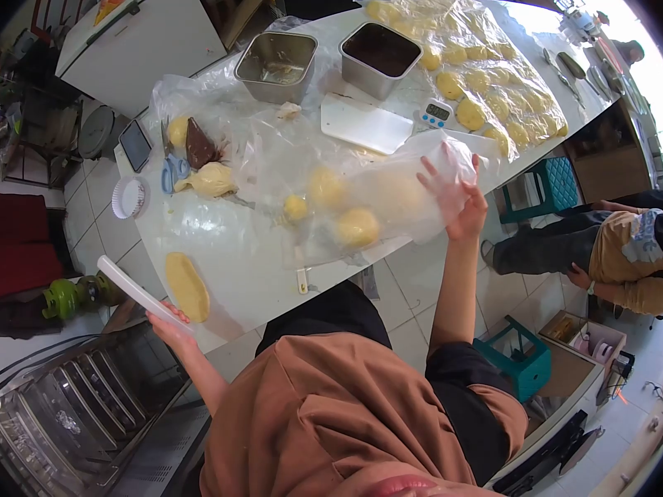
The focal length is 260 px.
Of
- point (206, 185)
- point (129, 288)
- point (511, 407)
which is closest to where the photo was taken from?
point (511, 407)

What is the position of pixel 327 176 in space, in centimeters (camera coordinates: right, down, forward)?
(-0.6, -12.3, 42.7)

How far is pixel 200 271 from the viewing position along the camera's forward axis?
49.1 centimetres

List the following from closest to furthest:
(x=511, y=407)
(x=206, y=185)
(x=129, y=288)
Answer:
(x=511, y=407), (x=129, y=288), (x=206, y=185)

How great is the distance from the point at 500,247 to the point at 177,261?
1604 millimetres

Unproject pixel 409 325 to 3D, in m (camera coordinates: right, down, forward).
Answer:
(0.443, 0.434, 1.368)

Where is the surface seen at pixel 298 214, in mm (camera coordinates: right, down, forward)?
(-59, -61, 465)

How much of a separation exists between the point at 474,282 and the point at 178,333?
1.661 ft

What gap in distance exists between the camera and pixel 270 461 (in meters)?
0.144

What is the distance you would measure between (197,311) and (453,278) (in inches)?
19.85

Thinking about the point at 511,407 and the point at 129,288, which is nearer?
the point at 511,407

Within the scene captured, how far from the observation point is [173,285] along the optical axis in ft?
1.590

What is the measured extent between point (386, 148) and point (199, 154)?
14.45 inches

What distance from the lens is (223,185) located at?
45.6 cm

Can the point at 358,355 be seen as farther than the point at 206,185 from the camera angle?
No

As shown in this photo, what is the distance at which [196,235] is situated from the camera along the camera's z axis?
48.5 centimetres

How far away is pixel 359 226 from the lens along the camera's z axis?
435 millimetres

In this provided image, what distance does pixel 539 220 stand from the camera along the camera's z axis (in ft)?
4.245

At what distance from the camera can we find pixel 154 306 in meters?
0.366

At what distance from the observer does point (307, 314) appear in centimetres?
52.7

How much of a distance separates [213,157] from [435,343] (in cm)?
55.0

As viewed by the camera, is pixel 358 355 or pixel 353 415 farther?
pixel 358 355

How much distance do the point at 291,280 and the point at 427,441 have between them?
0.389m
